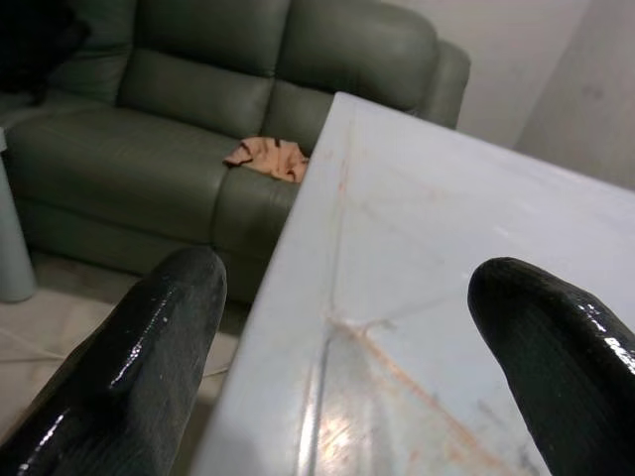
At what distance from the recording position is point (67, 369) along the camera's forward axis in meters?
0.06

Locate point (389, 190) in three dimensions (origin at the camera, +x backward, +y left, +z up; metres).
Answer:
(-0.369, -0.063, 0.042)

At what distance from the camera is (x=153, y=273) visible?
0.264 feet

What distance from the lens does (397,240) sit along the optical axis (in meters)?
0.29

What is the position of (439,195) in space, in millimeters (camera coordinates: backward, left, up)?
(-398, -117, 40)

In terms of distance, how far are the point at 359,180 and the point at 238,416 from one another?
267mm

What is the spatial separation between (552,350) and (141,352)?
0.07m

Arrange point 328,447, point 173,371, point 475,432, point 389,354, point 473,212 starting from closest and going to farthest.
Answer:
point 173,371 → point 328,447 → point 475,432 → point 389,354 → point 473,212

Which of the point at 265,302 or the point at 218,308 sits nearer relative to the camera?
the point at 218,308

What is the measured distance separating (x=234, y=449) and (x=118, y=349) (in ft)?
0.27

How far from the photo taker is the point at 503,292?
88 millimetres

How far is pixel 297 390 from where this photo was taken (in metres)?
0.15

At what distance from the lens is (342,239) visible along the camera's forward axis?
0.868ft

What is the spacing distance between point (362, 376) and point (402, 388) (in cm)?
1.8

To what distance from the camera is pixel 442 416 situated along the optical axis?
0.16m

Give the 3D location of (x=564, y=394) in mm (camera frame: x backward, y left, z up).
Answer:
(-69, -42, -27)

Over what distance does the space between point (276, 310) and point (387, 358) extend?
5.5 centimetres

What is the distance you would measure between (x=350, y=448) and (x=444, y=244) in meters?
0.20

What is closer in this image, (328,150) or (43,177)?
(328,150)

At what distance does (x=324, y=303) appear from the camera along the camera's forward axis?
0.661 ft

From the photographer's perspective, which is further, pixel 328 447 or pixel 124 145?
pixel 124 145

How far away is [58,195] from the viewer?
921 mm

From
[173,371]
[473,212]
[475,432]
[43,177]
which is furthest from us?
[43,177]
